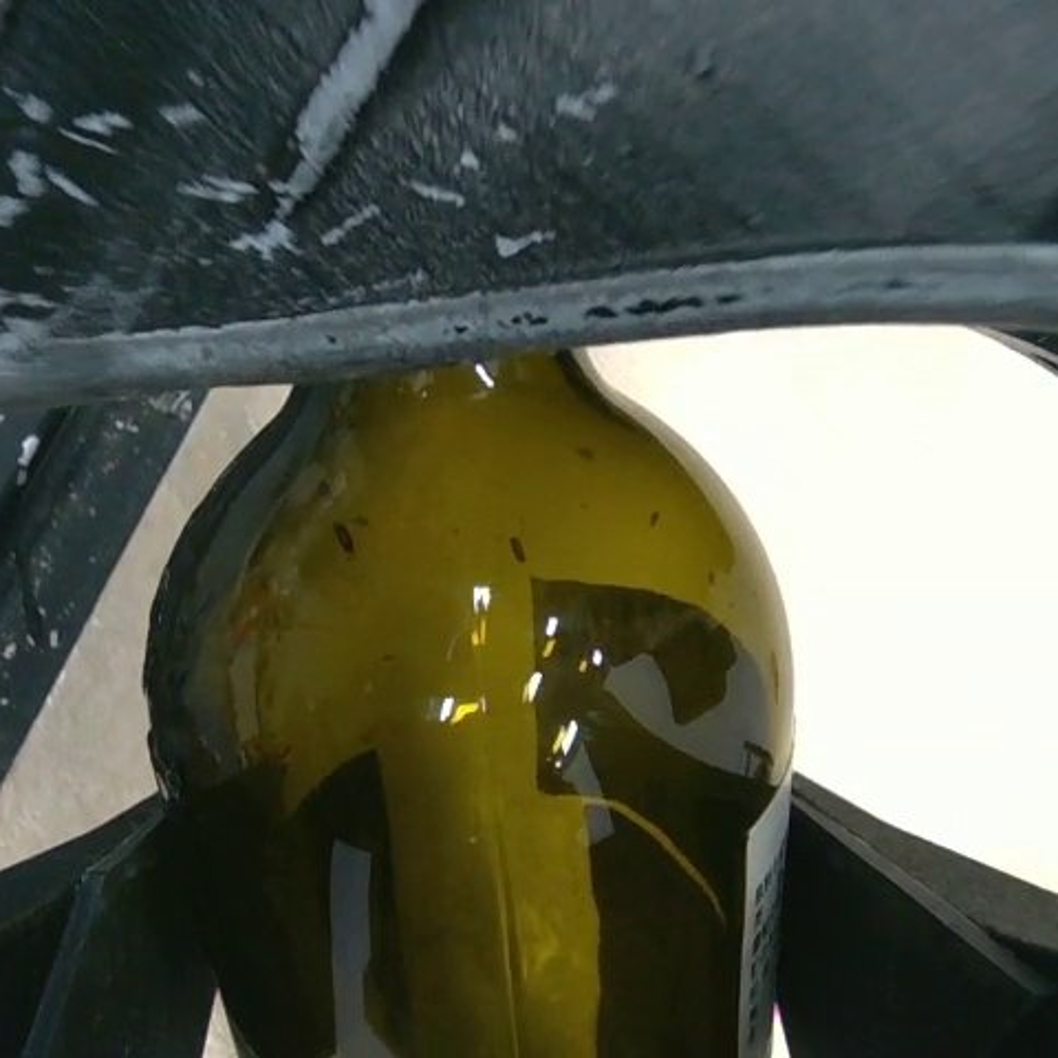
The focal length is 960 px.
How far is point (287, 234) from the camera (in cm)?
6.1
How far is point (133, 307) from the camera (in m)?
0.065
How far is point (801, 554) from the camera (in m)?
0.263
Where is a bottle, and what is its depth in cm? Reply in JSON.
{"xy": [468, 673], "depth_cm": 8.1}
